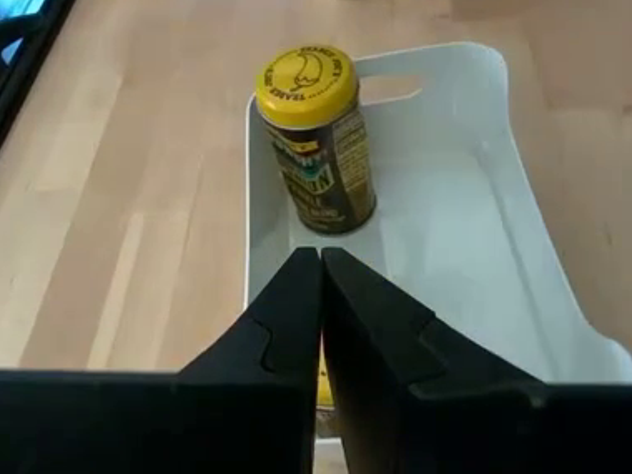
is the yellow-lidded jar located at (306, 82) thinner than 10 cm across
Yes.
